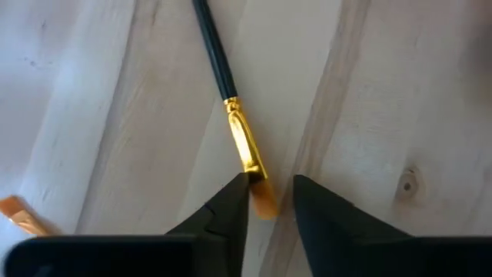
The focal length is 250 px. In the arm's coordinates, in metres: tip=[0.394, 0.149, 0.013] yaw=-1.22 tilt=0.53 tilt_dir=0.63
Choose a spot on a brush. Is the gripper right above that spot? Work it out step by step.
Brush: at (262, 188)
Spot straight below the gripper: (271, 184)
Error right in the image: about -0.004 m
Error up in the image: about -0.002 m
Image right, in the arm's axes = (cos(yaw), sin(yaw)) = (cos(-1.22), sin(-1.22)) = (0.344, -0.939)
Image up, in the arm's axes = (-sin(yaw), cos(yaw)) = (0.939, 0.344)
Move = error right * image right + error up * image up = -0.004 * (0.344, -0.939) + (-0.002) * (0.939, 0.344) = (-0.003, 0.003) m
Goal = tip + move = (0.394, 0.149) + (-0.003, 0.003) = (0.391, 0.152) m
Distance to move = sqrt((-0.003)^2 + 0.003^2) = 0.004 m
Lined up (within 0.02 m)? 0.004 < 0.02, so yes
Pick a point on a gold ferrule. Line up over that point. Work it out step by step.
Gold ferrule: at (254, 166)
Spot straight below the gripper: (271, 184)
Error right in the image: about -0.007 m
Error up in the image: about 0.008 m
Image right, in the arm's axes = (cos(yaw), sin(yaw)) = (cos(-1.22), sin(-1.22)) = (0.344, -0.939)
Image up, in the arm's axes = (-sin(yaw), cos(yaw)) = (0.939, 0.344)
Move = error right * image right + error up * image up = -0.007 * (0.344, -0.939) + 0.008 * (0.939, 0.344) = (0.005, 0.009) m
Goal = tip + move = (0.394, 0.149) + (0.005, 0.009) = (0.399, 0.158) m
Distance to move = sqrt(0.005^2 + 0.009^2) = 0.010 m
Lined up to begin with (within 0.02 m)? 0.010 < 0.02, so yes
